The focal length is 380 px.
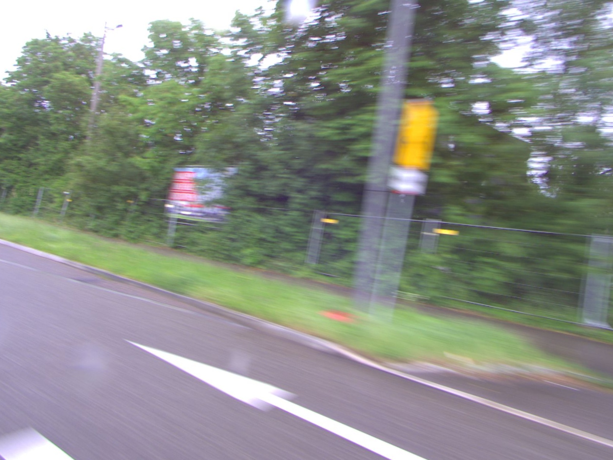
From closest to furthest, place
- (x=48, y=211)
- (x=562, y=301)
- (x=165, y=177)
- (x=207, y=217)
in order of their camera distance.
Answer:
(x=562, y=301) < (x=207, y=217) < (x=165, y=177) < (x=48, y=211)

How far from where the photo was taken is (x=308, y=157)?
37.2 ft

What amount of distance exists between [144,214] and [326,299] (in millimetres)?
14032

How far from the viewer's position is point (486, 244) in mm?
11332

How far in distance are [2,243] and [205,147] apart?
309 inches

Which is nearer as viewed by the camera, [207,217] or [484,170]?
[484,170]

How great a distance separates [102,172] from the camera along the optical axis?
17.4 m

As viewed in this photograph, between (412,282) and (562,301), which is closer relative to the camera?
(562,301)

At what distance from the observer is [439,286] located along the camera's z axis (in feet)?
30.7

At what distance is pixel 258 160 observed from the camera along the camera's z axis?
13.0m

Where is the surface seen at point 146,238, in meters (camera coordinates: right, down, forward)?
(-6.94, 0.36, 16.55)

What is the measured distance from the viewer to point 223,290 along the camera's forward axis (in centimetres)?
698

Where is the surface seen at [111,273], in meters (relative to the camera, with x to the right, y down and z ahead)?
(-4.37, 0.94, 8.53)

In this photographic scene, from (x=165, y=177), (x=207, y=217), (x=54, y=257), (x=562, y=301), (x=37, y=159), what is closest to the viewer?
(x=562, y=301)

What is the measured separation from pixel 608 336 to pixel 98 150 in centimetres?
1943

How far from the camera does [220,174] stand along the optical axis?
1564 cm

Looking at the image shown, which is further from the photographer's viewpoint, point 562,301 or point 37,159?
point 37,159

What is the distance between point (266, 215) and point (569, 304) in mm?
9162

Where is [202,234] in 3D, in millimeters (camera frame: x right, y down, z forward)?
(-4244, 171, 15550)

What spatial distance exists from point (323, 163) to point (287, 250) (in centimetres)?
309

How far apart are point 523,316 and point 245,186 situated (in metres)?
9.24

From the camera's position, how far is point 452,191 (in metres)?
13.0

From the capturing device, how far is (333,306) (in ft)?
21.3
